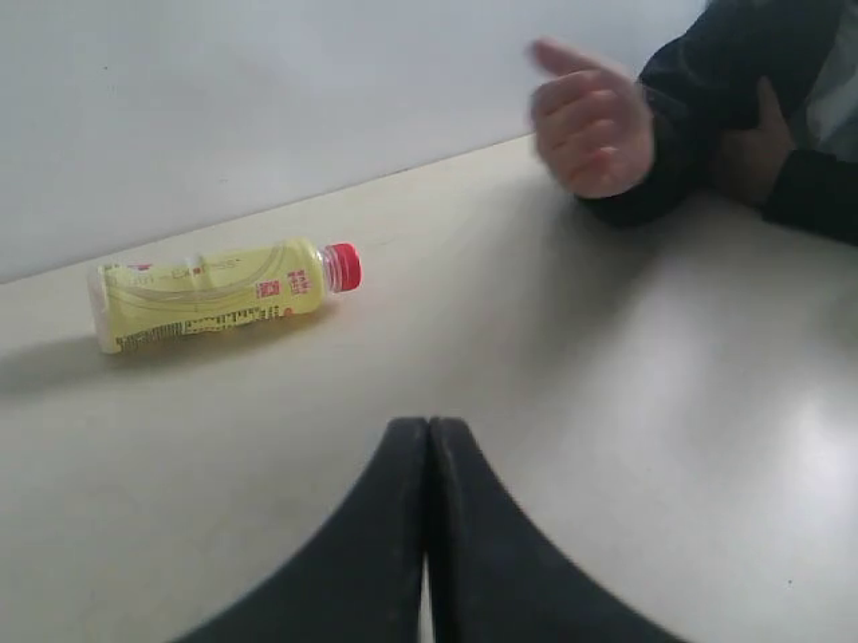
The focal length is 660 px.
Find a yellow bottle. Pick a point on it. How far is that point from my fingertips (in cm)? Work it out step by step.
Where the fingertips would meet: pixel (435, 467), depth ≈ 12.0 cm
Yellow bottle: pixel (209, 292), depth ≈ 48.1 cm
Forward = object depth - fingertip depth = 48.1 - 12.0 = 36.1 cm
Right of the fingertips ≈ -15.9 cm
Down from the fingertips ≈ -3.1 cm
Distance = sqrt(forward^2 + right^2 + down^2) = sqrt(36.1^2 + (-15.9)^2 + (-3.1)^2) = 39.6 cm
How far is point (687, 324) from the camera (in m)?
0.565
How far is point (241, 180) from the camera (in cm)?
68.7
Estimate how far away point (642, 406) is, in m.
0.467
